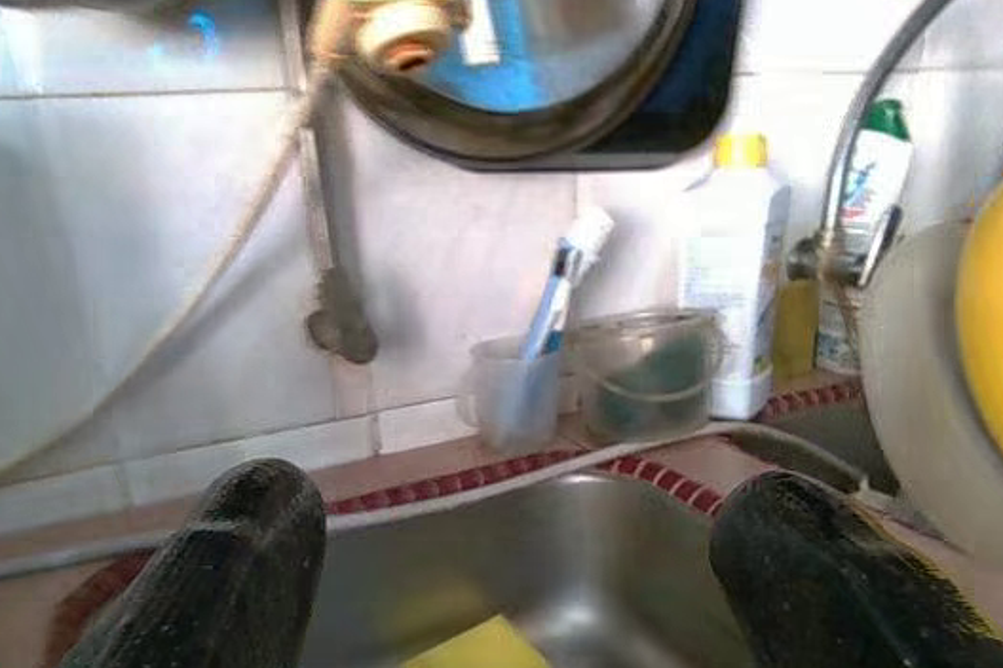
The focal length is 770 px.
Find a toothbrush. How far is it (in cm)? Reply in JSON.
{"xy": [578, 251], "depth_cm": 54.3}
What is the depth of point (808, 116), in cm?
69.9
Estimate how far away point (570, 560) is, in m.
0.61
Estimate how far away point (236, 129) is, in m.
0.50
